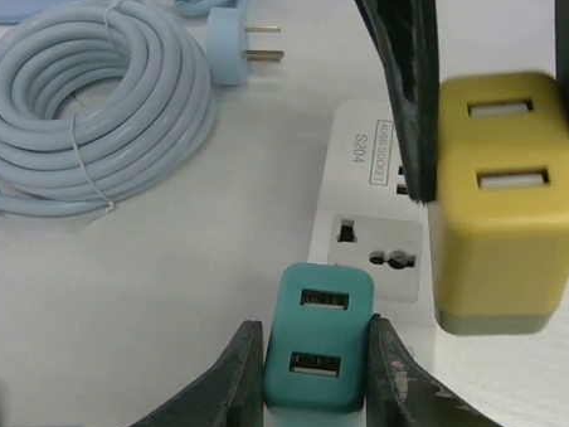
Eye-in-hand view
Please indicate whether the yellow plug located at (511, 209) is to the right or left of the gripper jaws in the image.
right
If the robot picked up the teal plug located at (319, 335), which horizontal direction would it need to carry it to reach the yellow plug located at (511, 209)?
right
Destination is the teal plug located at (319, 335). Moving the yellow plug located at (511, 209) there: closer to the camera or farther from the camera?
farther
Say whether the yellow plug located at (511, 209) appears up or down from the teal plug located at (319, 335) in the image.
up
